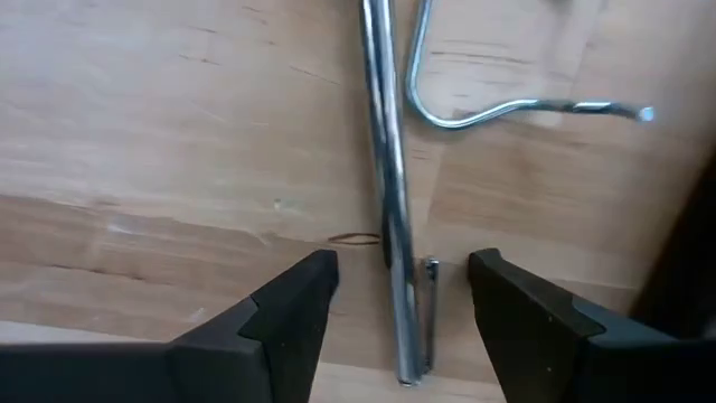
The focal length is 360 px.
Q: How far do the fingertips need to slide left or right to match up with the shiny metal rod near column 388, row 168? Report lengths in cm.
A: left by 0.5 centimeters
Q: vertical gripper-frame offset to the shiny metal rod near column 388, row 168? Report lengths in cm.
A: up by 3.3 centimeters
